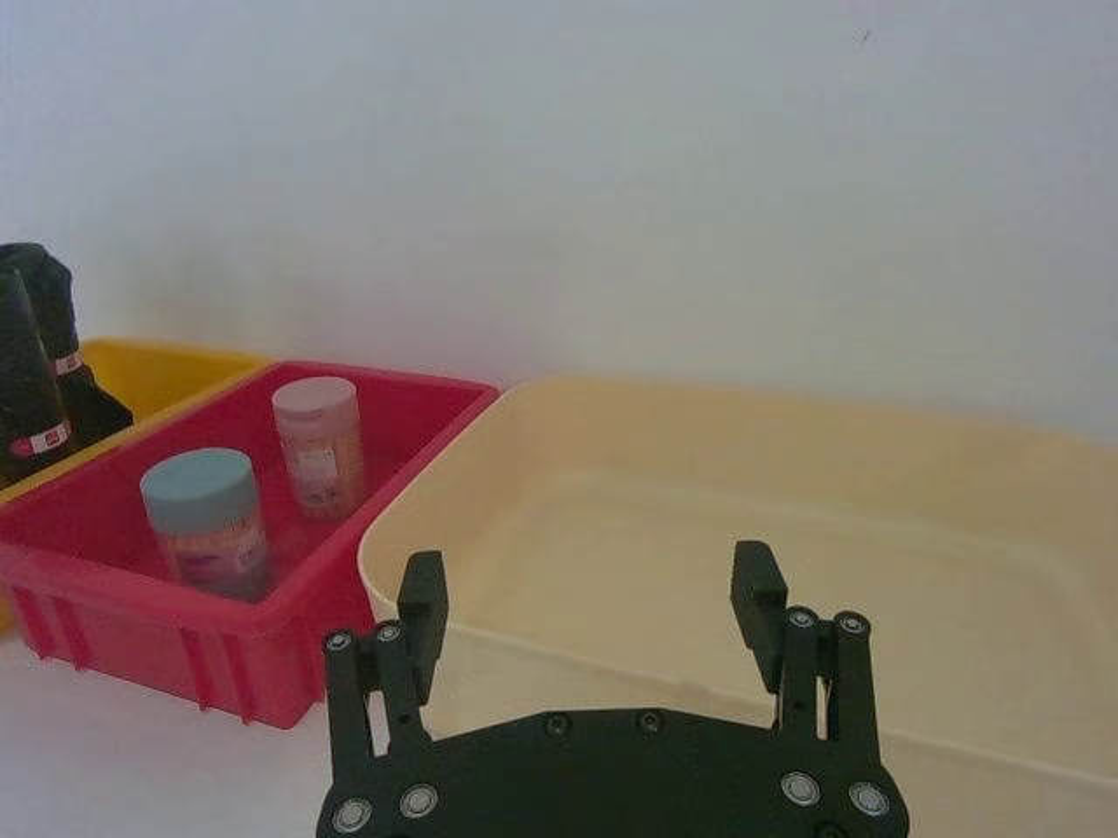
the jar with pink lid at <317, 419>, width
About 4.3 centimeters
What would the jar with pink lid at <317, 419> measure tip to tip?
About 8.8 centimeters
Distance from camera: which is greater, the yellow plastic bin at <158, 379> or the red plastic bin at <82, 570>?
The yellow plastic bin
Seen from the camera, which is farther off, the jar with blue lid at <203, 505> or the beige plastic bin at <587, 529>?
The beige plastic bin
